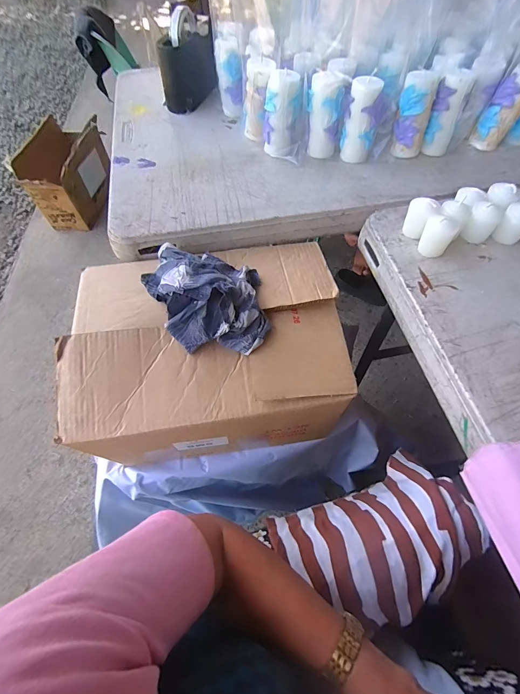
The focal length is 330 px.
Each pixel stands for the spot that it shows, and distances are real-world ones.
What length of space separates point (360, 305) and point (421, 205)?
908mm

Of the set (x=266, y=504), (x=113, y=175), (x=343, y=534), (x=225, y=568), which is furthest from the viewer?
(x=266, y=504)

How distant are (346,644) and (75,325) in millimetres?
454

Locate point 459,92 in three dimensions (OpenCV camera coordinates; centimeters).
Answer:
(30.6, -39.0, 50.7)

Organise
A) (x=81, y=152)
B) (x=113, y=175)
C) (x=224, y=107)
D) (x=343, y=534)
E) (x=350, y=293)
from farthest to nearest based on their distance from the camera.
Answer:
(x=81, y=152), (x=350, y=293), (x=224, y=107), (x=113, y=175), (x=343, y=534)

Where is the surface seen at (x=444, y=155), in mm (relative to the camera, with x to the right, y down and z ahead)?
(326, -337, 583)

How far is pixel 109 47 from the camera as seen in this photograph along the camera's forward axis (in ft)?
2.902

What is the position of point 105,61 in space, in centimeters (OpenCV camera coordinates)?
(-44.2, -81.5, 95.3)

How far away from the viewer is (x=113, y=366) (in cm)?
40.7

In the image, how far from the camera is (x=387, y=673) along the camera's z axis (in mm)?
246

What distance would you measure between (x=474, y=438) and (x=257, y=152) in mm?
562

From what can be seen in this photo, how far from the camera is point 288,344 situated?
42.3cm

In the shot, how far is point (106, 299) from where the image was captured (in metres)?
0.467

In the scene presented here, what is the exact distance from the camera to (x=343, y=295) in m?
1.343

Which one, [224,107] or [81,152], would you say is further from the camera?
[81,152]

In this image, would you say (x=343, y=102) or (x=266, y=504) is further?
(x=266, y=504)

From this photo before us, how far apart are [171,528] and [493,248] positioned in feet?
1.679

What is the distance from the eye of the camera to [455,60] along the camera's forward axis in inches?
21.66

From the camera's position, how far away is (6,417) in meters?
1.164

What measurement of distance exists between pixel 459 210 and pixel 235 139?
418mm

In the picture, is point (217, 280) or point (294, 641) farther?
point (217, 280)

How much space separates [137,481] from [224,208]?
0.467m

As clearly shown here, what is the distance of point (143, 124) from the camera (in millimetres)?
654
